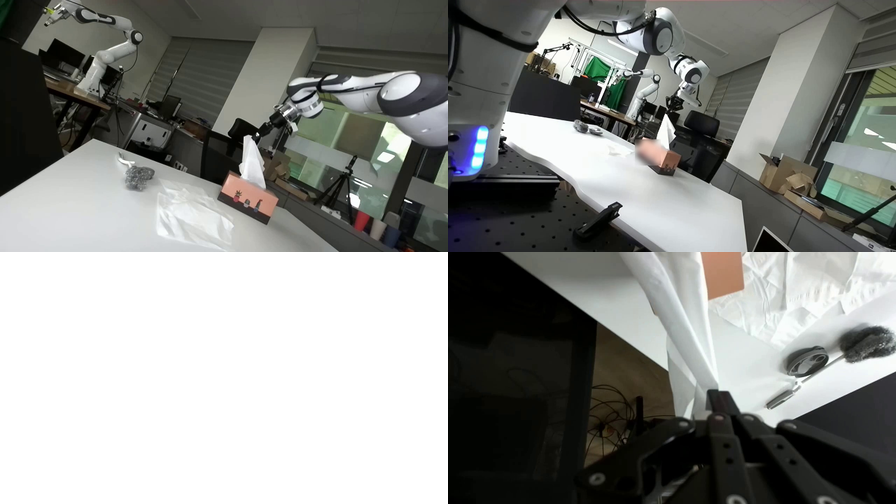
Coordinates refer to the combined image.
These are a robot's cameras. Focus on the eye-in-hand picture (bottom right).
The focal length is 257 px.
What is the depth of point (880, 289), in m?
0.470
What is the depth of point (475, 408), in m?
0.472
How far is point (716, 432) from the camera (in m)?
0.110
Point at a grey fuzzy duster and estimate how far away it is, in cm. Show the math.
Location: (868, 343)
Edge pixels: (865, 327), (871, 358)
Apparent size = √((871 − 865)² + (358 − 327)²) = 32 px
Real size ≈ 6.4 cm
Depth = focal length × real size / apparent size = 257 × 6.4 / 32 = 51.4 cm
